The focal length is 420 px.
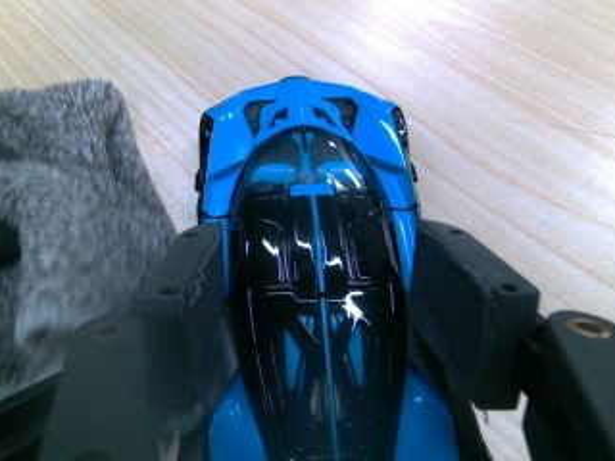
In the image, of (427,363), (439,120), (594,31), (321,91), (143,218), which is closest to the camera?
(427,363)

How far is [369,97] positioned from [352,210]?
0.053m

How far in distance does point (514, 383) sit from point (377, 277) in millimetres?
36

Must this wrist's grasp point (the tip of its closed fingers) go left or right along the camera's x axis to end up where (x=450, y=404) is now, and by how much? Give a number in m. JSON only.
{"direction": "right", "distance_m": 0.027}

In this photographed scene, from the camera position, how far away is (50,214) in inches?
4.03

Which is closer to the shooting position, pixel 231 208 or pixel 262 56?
pixel 231 208

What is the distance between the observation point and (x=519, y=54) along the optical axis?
0.602 ft

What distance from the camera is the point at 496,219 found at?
0.482 feet

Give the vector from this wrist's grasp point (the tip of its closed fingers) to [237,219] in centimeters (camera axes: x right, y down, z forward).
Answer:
(-2.1, -0.9, 0.0)

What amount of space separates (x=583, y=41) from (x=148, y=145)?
7.48 inches

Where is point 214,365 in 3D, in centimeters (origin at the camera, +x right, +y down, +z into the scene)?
(-1.9, 2.7, 8.2)

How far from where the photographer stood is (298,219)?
0.346 feet

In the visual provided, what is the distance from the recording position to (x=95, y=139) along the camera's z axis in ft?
0.424

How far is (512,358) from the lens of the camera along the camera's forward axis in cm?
7.0

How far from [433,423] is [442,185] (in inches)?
3.49

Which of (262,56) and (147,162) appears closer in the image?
(147,162)

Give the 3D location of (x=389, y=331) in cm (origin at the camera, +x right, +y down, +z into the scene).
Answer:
(1.7, 2.2, 9.1)

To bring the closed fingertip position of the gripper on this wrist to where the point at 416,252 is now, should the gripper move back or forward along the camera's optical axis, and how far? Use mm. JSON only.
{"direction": "back", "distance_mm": 19}

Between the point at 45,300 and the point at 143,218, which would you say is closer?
the point at 45,300

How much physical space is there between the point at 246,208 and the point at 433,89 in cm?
10.5

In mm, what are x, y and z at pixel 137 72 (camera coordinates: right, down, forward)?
(-74, -69, 176)

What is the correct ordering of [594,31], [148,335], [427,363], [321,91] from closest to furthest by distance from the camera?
[148,335] < [427,363] < [321,91] < [594,31]

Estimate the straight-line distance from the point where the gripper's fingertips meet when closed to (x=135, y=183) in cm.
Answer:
6.1

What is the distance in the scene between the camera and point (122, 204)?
108 mm

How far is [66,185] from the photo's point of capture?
0.361 feet

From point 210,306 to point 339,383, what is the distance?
0.034 meters

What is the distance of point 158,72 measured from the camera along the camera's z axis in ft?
0.578
